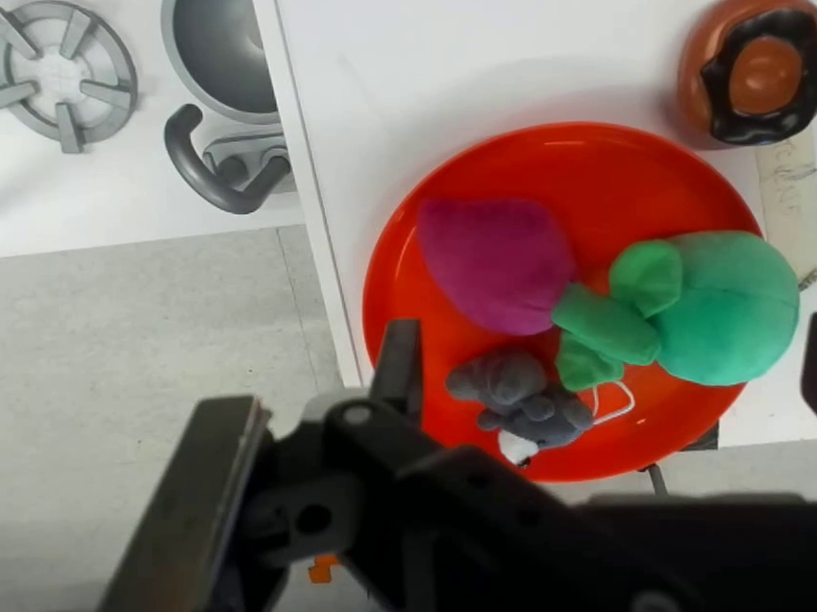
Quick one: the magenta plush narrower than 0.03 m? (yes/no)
No
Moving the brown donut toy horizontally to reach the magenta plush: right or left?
Left
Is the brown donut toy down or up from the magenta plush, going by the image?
Up
